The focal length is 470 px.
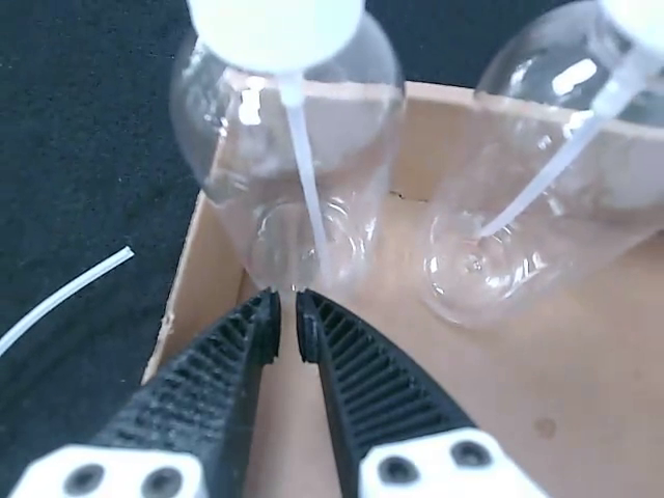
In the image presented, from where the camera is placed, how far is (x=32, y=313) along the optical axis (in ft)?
0.548

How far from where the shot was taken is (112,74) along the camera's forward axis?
20.7cm

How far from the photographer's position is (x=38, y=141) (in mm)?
194

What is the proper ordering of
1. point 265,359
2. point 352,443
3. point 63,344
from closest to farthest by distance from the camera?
point 352,443 → point 265,359 → point 63,344

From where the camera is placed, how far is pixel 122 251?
6.77 inches

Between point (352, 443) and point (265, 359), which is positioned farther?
point (265, 359)

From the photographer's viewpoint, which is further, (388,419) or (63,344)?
(63,344)

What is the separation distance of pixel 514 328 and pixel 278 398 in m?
0.085

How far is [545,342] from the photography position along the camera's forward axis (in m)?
0.161

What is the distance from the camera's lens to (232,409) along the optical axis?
0.294 ft

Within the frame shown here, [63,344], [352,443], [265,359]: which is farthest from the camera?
[63,344]

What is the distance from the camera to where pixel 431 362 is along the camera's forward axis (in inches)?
6.46

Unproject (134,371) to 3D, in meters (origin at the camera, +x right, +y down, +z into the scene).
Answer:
(-0.064, 0.043, 0.159)

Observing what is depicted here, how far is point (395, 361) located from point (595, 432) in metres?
0.093

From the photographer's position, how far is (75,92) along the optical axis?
0.670ft

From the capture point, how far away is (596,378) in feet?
0.508

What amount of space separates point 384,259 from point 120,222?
10.1 cm

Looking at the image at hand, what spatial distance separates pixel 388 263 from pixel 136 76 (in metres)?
0.136

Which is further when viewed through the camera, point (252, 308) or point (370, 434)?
point (252, 308)

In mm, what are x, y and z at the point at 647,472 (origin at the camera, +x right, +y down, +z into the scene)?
(100, 71, 145)

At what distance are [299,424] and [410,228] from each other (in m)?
0.081

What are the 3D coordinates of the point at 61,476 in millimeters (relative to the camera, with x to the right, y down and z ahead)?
(-40, 35, 71)

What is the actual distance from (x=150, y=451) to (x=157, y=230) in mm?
114
